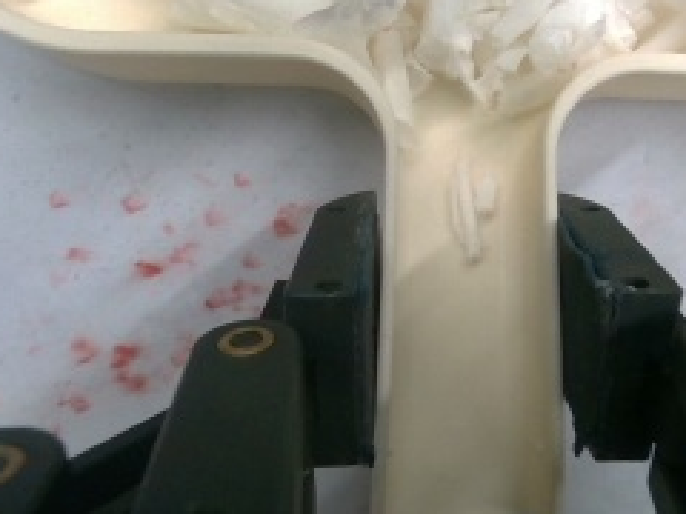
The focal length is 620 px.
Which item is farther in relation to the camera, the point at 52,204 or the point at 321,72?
the point at 52,204

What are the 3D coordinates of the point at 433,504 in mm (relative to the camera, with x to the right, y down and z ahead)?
(14, 37, 91)

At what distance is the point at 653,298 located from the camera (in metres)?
0.06

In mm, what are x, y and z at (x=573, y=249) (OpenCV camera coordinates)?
(29, -1, 76)

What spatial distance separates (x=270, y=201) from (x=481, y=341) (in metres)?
0.04

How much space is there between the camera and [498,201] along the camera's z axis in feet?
0.31

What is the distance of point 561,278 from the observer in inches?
3.12

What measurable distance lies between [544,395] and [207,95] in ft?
0.25

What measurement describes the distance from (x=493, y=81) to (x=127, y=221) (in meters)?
0.07

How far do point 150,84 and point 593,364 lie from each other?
0.292 ft

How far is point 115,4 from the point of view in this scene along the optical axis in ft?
0.34

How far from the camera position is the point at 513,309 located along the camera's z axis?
9.1 cm

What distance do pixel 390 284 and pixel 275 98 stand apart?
4.7 centimetres

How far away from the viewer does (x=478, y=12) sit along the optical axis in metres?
0.09

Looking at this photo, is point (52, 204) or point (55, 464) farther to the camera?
point (52, 204)

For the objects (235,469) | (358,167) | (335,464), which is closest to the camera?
(235,469)

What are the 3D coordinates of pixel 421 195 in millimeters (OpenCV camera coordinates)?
(13, -9, 96)

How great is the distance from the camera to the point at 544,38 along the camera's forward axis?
89mm

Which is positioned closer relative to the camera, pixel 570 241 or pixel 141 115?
pixel 570 241

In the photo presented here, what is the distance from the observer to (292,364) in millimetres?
59

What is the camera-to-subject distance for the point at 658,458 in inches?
2.51

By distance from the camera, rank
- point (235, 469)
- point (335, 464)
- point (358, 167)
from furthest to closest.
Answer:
point (358, 167)
point (335, 464)
point (235, 469)
